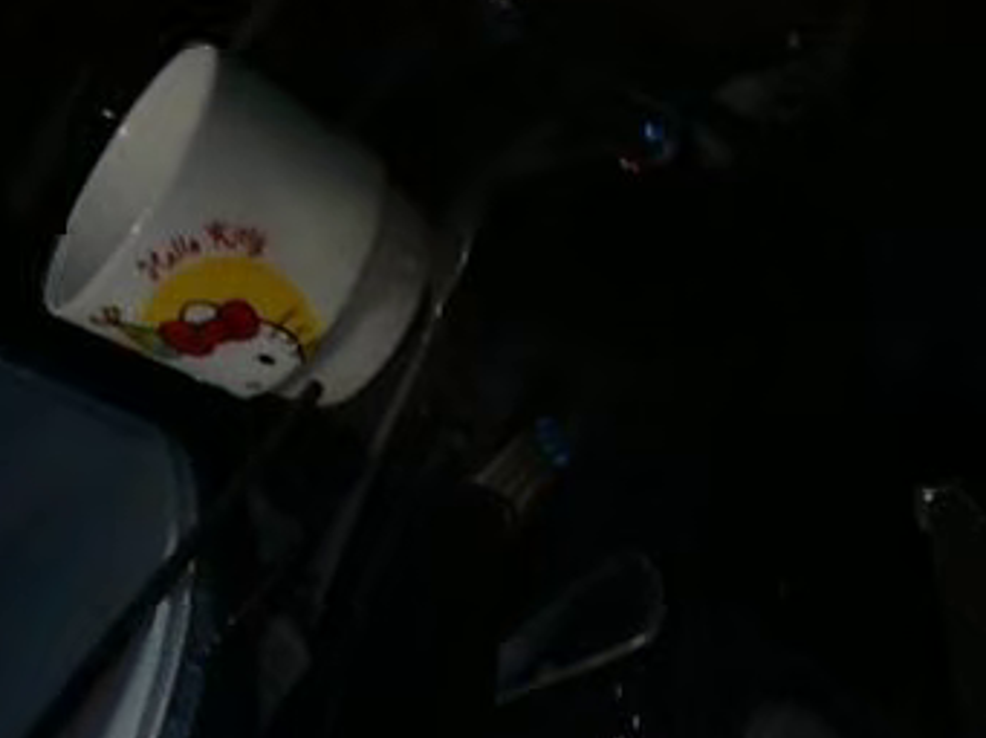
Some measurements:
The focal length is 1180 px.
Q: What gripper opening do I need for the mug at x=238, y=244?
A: 10.5cm
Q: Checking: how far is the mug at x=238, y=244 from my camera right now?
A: 30.9cm
